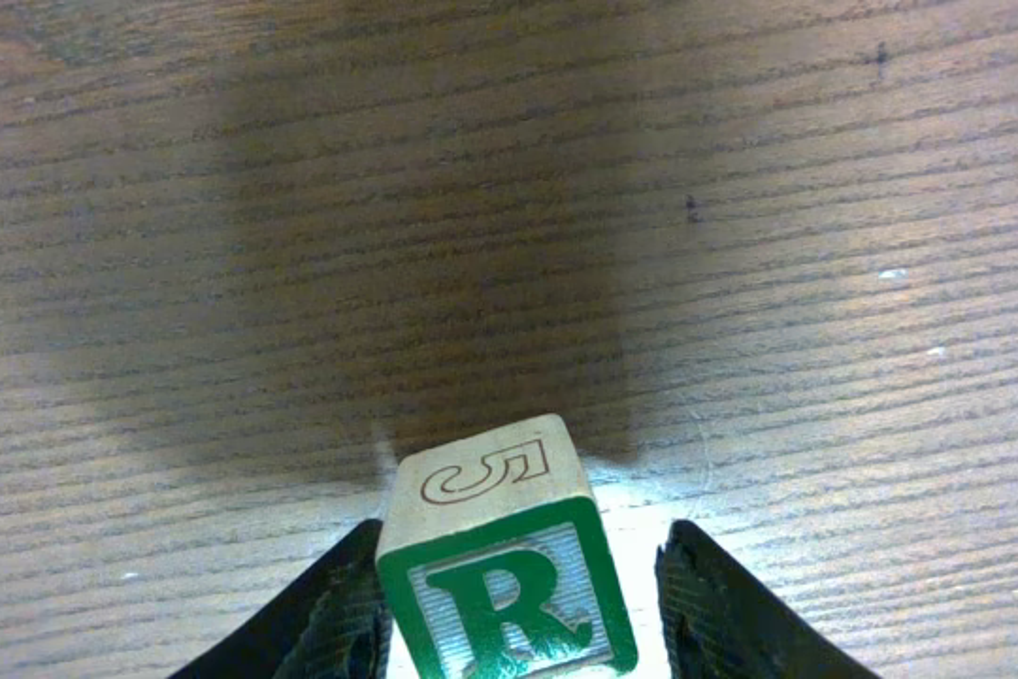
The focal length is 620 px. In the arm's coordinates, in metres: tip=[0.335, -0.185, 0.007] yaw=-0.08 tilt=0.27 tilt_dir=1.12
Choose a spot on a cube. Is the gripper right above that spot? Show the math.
Cube: pixel (498, 574)
Spot straight below the gripper: (515, 556)
Offset right in the image ≈ -0.003 m
Offset up in the image ≈ 0.006 m, after correcting for the viewing angle (in raw pixels, the point is below the landing spot)
Image right, in the arm's axes = (cos(yaw), sin(yaw)) = (cos(-0.08), sin(-0.08)) = (0.997, -0.080)
Image up, in the arm's axes = (-sin(yaw), cos(yaw)) = (0.080, 0.997)
Move = offset right × image right + offset up × image up = -0.003 × (0.997, -0.080) + 0.006 × (0.080, 0.997) = (-0.003, 0.006) m
New position = tip + move = (0.335, -0.185) + (-0.003, 0.006) = (0.332, -0.179) m
Length of the move = √((-0.003)² + 0.006²) = 0.007 m
Lined up (within 0.02 m)? 0.007 < 0.02, so yes
